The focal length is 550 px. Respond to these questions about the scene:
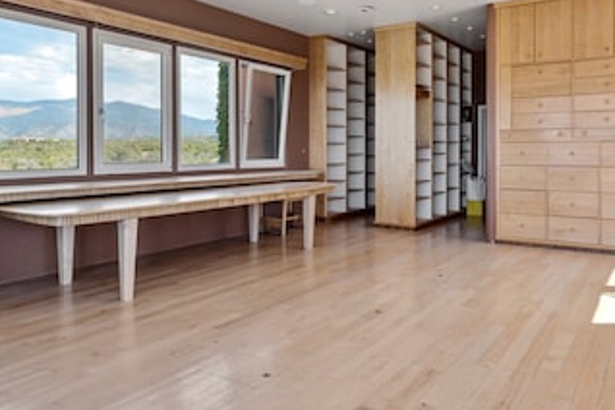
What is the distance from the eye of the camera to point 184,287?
500 centimetres

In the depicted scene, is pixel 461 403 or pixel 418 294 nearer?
pixel 461 403

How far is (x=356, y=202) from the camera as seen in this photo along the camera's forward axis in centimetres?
976

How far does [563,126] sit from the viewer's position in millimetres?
6257

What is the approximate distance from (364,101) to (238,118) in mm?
2963

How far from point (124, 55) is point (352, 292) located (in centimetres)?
368

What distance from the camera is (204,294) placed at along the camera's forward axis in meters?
4.73

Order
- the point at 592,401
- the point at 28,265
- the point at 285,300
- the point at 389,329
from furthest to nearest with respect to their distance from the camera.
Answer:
the point at 28,265, the point at 285,300, the point at 389,329, the point at 592,401

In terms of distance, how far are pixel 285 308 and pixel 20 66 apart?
338 cm

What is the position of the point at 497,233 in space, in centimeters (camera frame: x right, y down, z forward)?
(243, 34, 687)

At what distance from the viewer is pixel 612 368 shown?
9.92 feet

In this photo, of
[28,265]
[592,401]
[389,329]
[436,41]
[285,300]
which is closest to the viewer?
[592,401]

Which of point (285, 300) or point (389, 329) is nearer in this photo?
point (389, 329)

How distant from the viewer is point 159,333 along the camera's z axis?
377cm

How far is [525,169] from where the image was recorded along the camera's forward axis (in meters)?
6.59

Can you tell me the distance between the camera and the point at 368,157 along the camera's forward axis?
10.3m

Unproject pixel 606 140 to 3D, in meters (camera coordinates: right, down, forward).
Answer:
(3.41, -0.74, 5.99)

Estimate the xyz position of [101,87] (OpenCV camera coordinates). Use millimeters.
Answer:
(-2162, -1261, 5865)

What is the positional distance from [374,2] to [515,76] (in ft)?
6.61

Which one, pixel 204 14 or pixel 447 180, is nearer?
pixel 204 14

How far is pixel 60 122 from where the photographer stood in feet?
18.3

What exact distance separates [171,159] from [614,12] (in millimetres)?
5447

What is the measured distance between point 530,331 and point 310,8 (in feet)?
17.1
